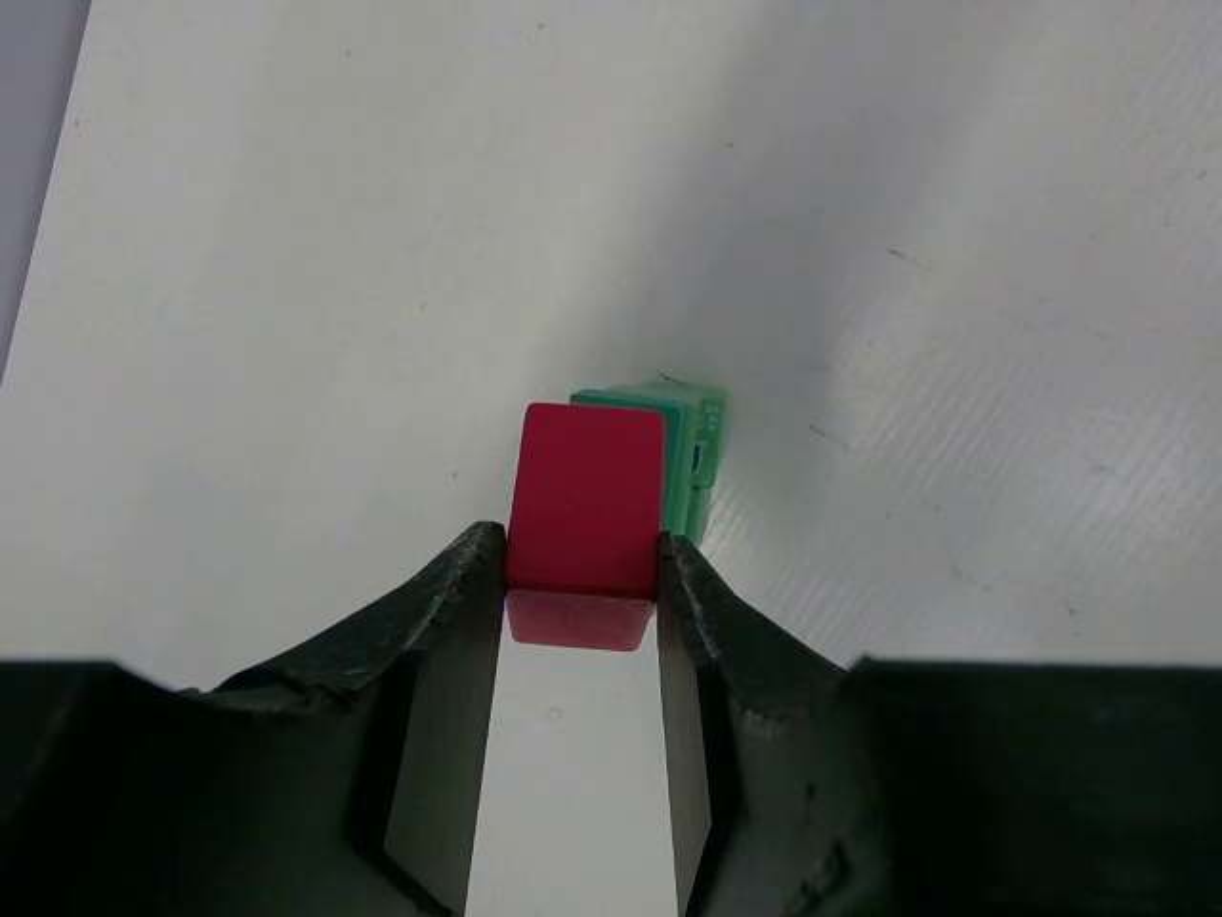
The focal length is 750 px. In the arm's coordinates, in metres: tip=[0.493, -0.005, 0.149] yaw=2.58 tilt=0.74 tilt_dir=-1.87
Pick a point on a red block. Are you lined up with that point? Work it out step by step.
Red block: at (587, 495)
Going straight down, the gripper lands at: (580, 549)
Gap right in the image ≈ 0.001 m
Gap up in the image ≈ 0.010 m
Image right, in the arm's axes = (cos(yaw), sin(yaw)) = (cos(2.58), sin(2.58)) = (-0.846, 0.533)
Image up, in the arm's axes = (-sin(yaw), cos(yaw)) = (-0.533, -0.846)
Move = gap right * image right + gap up * image up = 0.001 * (-0.846, 0.533) + 0.010 * (-0.533, -0.846) = (-0.006, -0.008) m
Goal = tip + move = (0.493, -0.005) + (-0.006, -0.008) = (0.487, -0.013) m
Distance to move = sqrt((-0.006)^2 + (-0.008)^2) = 0.010 m
Lined up (within 0.02 m)? 0.010 < 0.02, so yes
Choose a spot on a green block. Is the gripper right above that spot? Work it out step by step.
Green block: at (694, 409)
Going straight down, the gripper lands at: (580, 549)
Gap right in the image ≈ 0.012 m
Gap up in the image ≈ 0.020 m
Image right, in the arm's axes = (cos(yaw), sin(yaw)) = (cos(2.58), sin(2.58)) = (-0.846, 0.533)
Image up, in the arm's axes = (-sin(yaw), cos(yaw)) = (-0.533, -0.846)
Move = gap right * image right + gap up * image up = 0.012 * (-0.846, 0.533) + 0.020 * (-0.533, -0.846) = (-0.021, -0.011) m
Goal = tip + move = (0.493, -0.005) + (-0.021, -0.011) = (0.472, -0.016) m
Distance to move = sqrt((-0.021)^2 + (-0.011)^2) = 0.024 m
Lined up (within 0.02 m)? 0.024 >= 0.02, so no
